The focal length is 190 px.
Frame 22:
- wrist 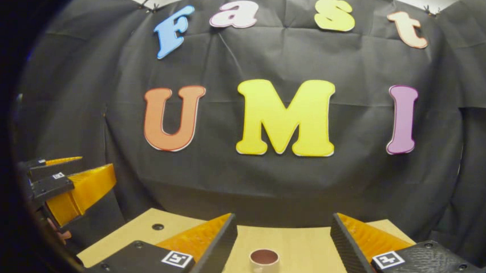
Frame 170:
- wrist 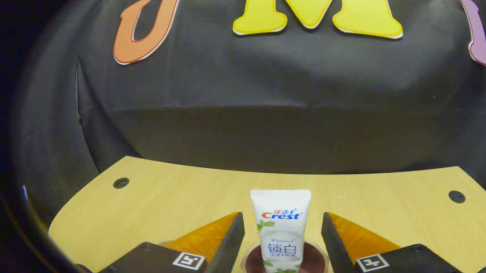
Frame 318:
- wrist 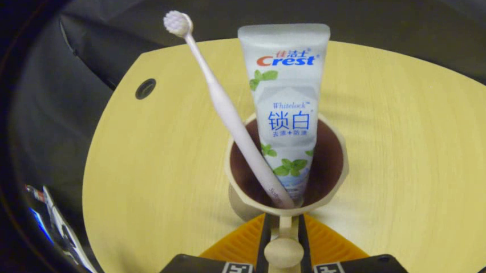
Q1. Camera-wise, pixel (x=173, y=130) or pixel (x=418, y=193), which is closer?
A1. pixel (x=418, y=193)

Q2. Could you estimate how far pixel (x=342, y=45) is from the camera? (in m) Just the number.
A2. 0.304

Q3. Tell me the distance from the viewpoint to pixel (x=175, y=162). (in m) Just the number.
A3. 0.274

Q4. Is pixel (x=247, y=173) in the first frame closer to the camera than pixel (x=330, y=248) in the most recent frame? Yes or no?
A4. no

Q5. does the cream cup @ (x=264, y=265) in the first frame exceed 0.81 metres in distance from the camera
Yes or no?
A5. no

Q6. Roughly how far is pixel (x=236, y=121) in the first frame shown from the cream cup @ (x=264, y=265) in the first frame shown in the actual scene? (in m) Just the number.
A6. 0.556

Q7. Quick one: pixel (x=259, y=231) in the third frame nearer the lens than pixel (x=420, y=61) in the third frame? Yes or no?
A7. yes

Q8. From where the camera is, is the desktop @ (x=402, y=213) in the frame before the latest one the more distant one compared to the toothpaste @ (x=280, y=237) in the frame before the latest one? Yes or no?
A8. yes

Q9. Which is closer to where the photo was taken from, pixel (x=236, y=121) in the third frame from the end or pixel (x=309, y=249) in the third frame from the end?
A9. pixel (x=309, y=249) in the third frame from the end

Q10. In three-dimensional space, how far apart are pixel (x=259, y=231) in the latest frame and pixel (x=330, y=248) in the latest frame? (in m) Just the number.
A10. 0.049

